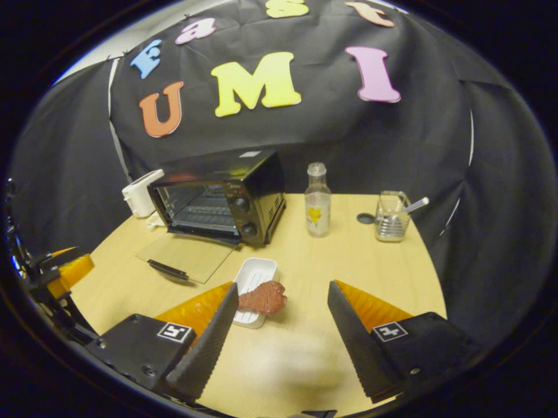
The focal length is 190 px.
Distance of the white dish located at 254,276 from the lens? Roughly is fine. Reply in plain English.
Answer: The photo places the white dish located at 254,276 at a depth of 14 inches.
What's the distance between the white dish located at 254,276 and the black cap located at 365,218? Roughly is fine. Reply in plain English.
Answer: Between the white dish located at 254,276 and the black cap located at 365,218, the distance is 14 inches.
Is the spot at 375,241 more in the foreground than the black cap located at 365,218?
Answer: Yes
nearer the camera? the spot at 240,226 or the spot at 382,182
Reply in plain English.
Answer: Between the spot at 240,226 and the spot at 382,182, the one more in the foreground is the spot at 240,226.
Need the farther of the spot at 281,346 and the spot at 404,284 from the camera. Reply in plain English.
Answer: Of the spot at 281,346 and the spot at 404,284, the more remote from the camera is the spot at 404,284.
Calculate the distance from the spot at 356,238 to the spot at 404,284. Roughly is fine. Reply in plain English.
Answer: The distance of the spot at 356,238 from the spot at 404,284 is about 7 inches.
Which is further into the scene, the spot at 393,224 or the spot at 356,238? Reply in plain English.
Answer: Of the spot at 393,224 and the spot at 356,238, the more distant from the viewpoint is the spot at 356,238.
